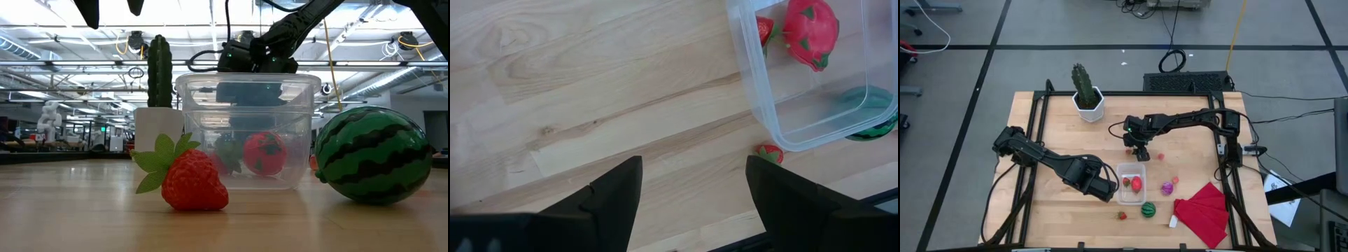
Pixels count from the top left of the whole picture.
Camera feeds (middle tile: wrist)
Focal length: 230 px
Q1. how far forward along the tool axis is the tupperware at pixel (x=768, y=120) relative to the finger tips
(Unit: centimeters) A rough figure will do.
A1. 17cm

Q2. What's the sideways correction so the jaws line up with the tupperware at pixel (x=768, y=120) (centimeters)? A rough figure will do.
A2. right by 10cm

